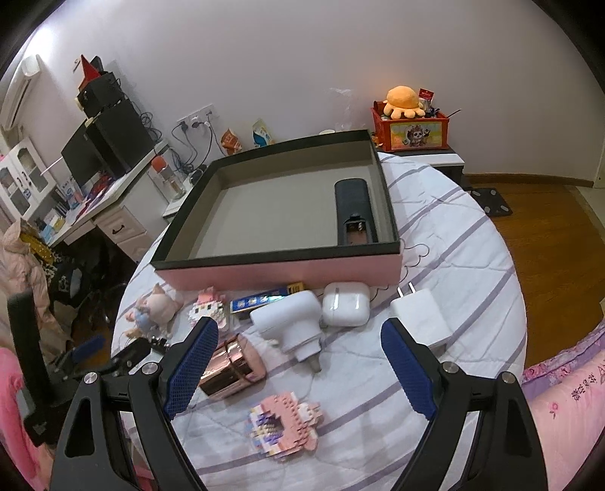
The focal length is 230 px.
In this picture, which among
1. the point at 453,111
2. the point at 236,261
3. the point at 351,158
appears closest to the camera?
the point at 236,261

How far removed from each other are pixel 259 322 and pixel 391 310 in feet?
0.36

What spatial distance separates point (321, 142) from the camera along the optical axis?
0.34 m

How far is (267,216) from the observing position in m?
0.32

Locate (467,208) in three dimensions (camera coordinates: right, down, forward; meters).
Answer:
(0.216, -0.065, 0.235)

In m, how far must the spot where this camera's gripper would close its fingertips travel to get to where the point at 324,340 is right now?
0.08

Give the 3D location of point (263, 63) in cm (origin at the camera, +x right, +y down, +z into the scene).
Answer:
(-16.1, -91.2, 79.2)

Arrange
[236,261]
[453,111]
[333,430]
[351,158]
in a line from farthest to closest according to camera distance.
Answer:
[453,111], [351,158], [236,261], [333,430]

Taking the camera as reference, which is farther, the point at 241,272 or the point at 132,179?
the point at 132,179

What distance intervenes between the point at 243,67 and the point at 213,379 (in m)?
1.21

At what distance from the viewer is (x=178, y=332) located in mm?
244

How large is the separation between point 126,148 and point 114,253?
1095 mm

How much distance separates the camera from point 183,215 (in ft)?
1.03

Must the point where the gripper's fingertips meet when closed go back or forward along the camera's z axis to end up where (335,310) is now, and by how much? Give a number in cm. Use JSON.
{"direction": "forward", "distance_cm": 6.6}

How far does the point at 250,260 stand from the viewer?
0.21 metres

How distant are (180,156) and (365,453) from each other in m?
1.51

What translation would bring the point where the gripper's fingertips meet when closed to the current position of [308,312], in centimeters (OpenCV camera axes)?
(0.7, 0.5, 5.2)

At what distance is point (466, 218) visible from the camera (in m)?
0.23

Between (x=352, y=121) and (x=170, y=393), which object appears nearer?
(x=170, y=393)

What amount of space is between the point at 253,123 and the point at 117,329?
1.13 metres

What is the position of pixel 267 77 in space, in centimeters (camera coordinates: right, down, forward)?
(-14.7, -86.0, 85.3)

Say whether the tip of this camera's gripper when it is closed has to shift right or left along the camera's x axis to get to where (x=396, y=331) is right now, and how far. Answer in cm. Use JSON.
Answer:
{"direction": "right", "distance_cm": 4.3}

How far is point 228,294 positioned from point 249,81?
3.594 ft

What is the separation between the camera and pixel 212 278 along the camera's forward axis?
0.24 metres

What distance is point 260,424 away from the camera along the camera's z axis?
0.482 feet

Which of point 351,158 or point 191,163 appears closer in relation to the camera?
point 351,158

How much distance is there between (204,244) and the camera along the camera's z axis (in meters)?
0.33
